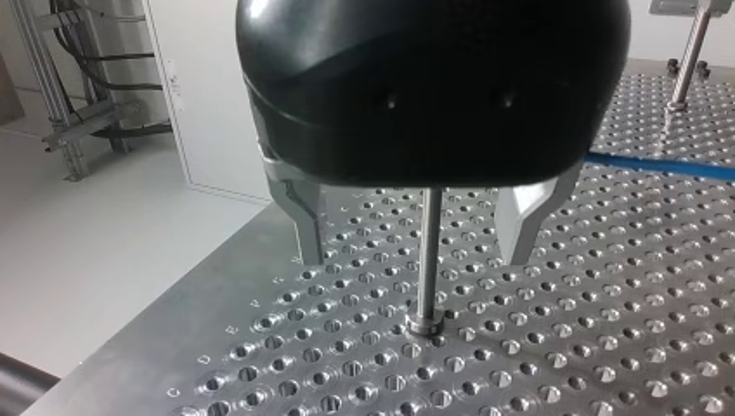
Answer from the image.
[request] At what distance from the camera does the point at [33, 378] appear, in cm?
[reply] 25.2
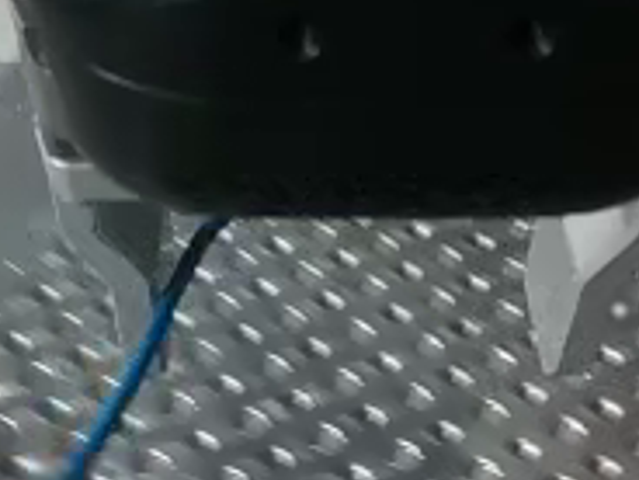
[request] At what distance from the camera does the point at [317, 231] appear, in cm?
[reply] 33.5
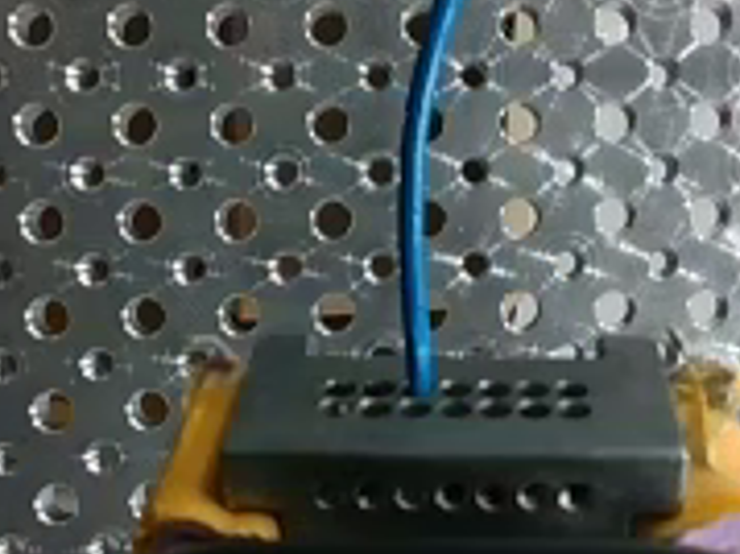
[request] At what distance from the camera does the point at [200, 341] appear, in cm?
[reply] 26.7
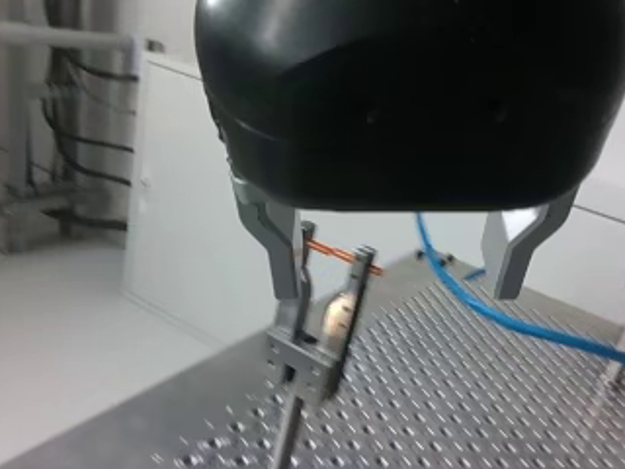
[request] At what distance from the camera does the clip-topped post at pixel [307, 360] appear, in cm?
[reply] 22.0
